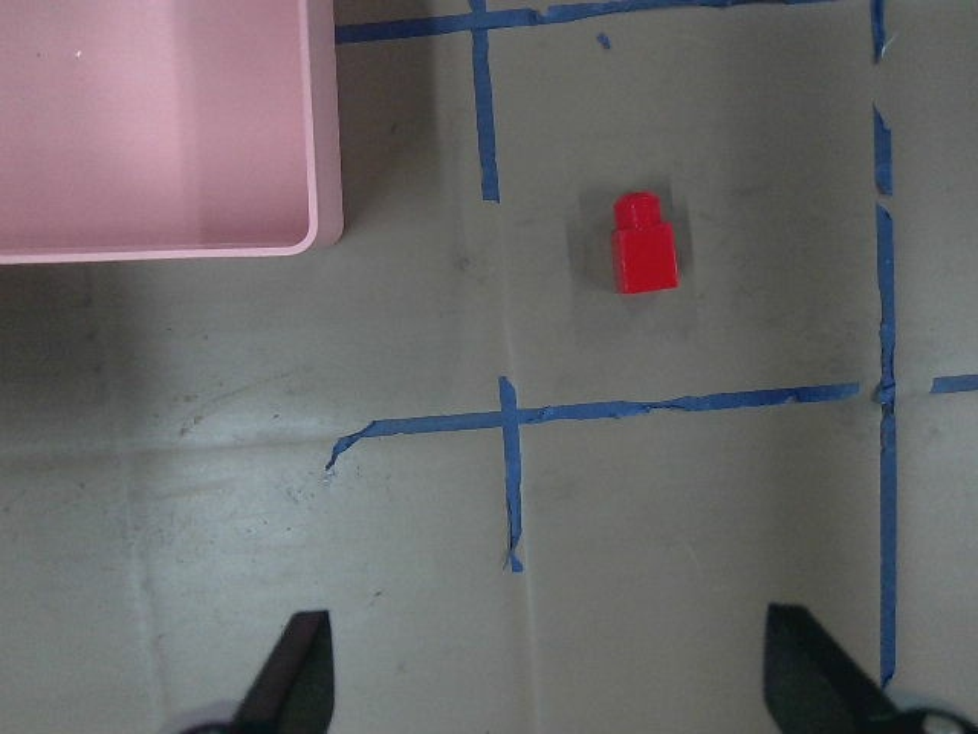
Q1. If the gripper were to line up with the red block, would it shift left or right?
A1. right

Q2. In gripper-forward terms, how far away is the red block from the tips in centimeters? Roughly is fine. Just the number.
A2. 25

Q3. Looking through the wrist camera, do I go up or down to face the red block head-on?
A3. up

